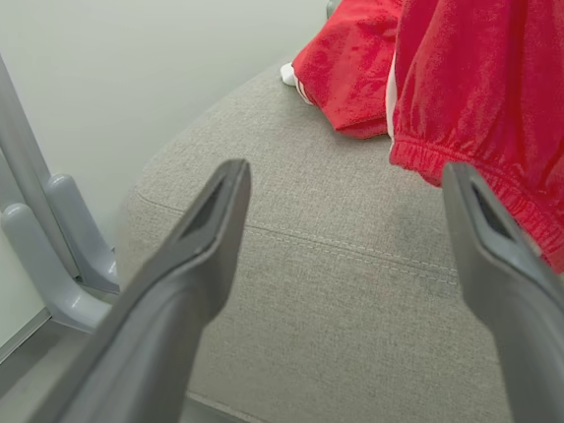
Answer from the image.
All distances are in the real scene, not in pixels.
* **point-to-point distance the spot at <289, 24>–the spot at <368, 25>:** 0.78 metres.
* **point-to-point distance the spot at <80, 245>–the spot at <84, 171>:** 0.10 metres.
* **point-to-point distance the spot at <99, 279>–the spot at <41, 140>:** 0.20 metres.
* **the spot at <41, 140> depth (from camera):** 0.63 metres.
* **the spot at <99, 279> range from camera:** 0.70 metres.
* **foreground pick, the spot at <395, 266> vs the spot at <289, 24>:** The spot at <395, 266>.
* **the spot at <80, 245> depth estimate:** 0.69 metres.
